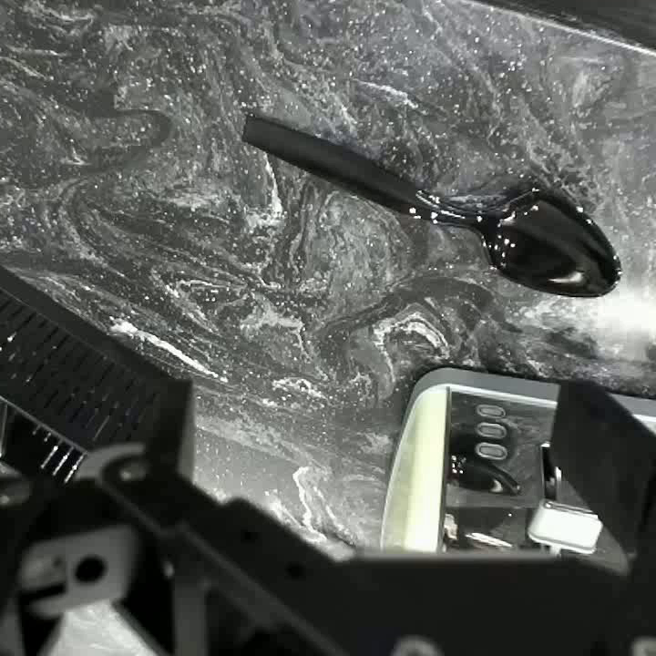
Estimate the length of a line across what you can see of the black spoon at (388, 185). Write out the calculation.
Real size ≈ 23.1 cm
Edge pixels: (243, 135), (620, 266)
Size in pixels = √((620 − 243)² + (266 − 135)²) = 399 px
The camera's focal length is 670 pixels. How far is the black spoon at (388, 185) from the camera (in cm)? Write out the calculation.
Depth = focal length × real size ÷ size in pixels = 670 × 23.1 ÷ 399 = 38.8 cm
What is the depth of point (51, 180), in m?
0.467
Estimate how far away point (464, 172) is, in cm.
38.7
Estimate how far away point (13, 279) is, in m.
0.522
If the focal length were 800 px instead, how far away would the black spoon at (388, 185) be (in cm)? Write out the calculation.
Depth = focal length × real size ÷ size in pixels = 800 × 23.1 ÷ 399 = 46.3 cm
